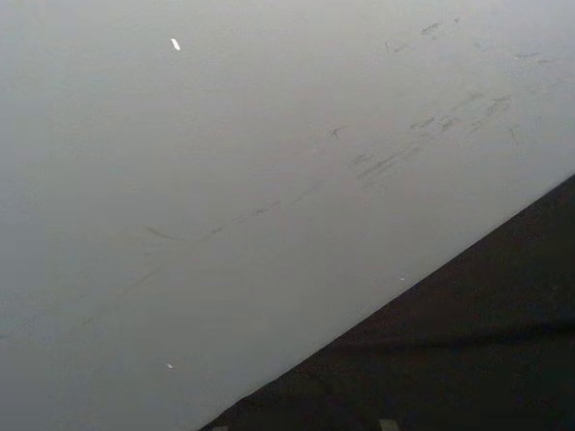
[request] does point (x=281, y=110) sit further than 25 inches away from the lens
Reply YES or NO.
[reply] NO
[request] distance camera point (x=430, y=22)
(in inches)
[reply] 17 inches
[request] Give me the depth of point (x=96, y=343). (in inches)
[reply] 14 inches
[request] Camera distance of point (x=347, y=396) (inches)?
[reply] 11 inches
